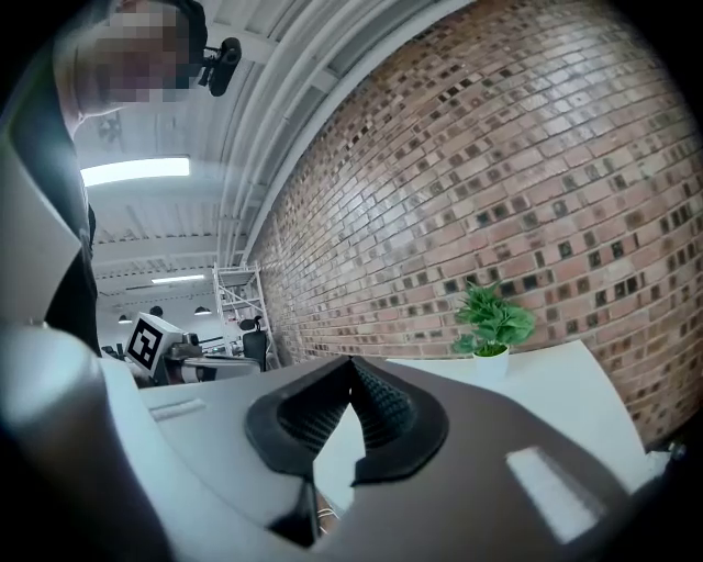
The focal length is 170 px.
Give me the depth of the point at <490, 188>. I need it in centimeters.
It's about 42 centimeters away.
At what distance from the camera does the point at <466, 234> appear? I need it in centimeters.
About 50 centimeters.
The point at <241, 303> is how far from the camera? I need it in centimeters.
The camera is 198 centimeters from the point at <241, 303>.
